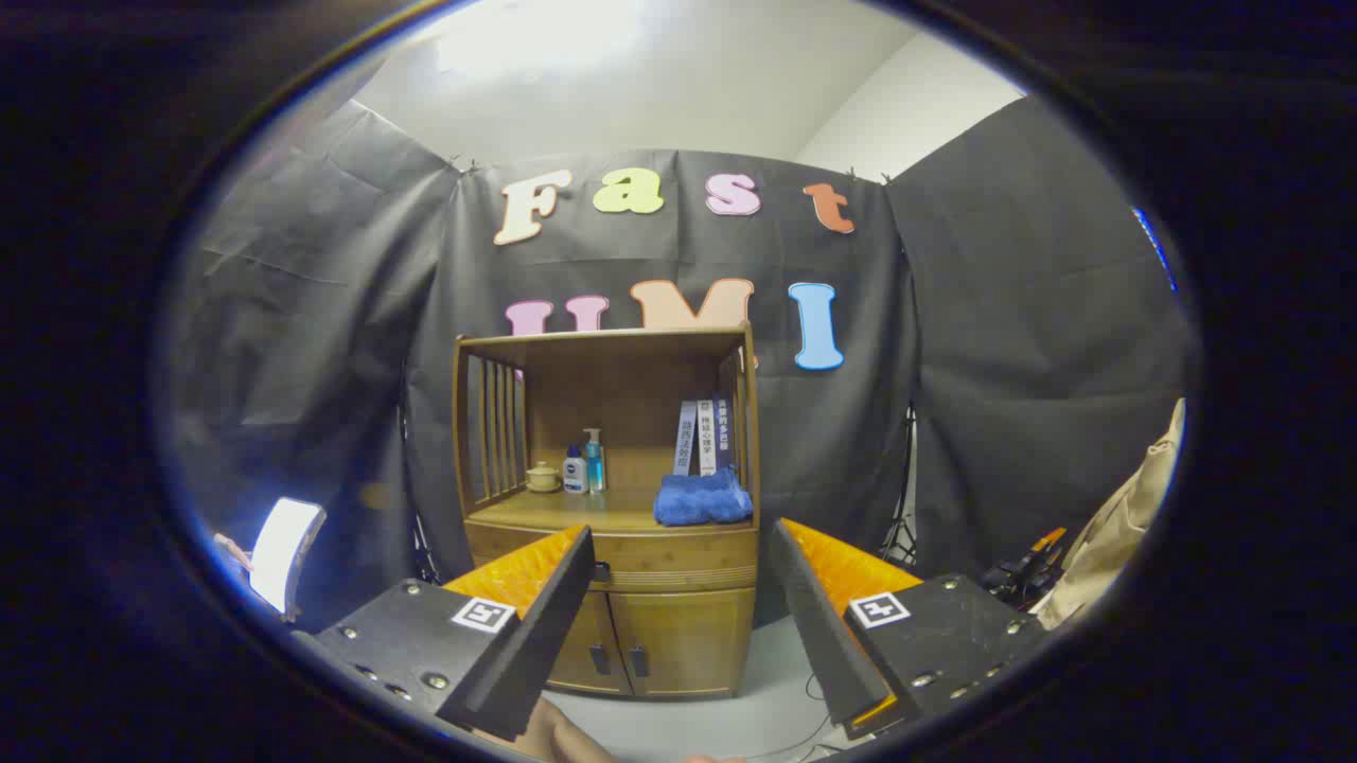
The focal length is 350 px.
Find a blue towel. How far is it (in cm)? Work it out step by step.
Position in the image: (694, 499)
Edge pixels: (655, 500), (747, 494)
Apparent size = √((747 - 655)² + (500 - 494)²) = 92 px
Actual size ≈ 16.3 cm
Depth = focal length · actual size / apparent size = 350 · 16.3 / 92 = 62.0 cm
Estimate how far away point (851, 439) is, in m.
0.985
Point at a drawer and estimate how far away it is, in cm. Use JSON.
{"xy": [675, 560], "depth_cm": 53.7}
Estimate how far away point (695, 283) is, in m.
0.975
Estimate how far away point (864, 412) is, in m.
0.991
